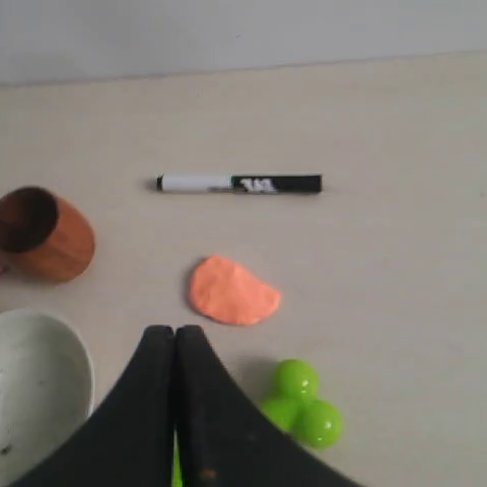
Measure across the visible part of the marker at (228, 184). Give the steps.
True span ~ 14.5 cm
Edge pixels: (156, 184), (321, 184)
Span in pixels = 321 - 156 = 165 px
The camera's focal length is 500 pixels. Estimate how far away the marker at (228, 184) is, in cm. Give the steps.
Depth = focal length * true span / span in pixels = 500 * 14.5 / 165 = 43.9 cm
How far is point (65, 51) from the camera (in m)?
0.53
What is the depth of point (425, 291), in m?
0.37
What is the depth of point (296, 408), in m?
0.33
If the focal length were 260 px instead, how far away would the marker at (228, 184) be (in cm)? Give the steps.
Depth = focal length * true span / span in pixels = 260 * 14.5 / 165 = 22.8 cm
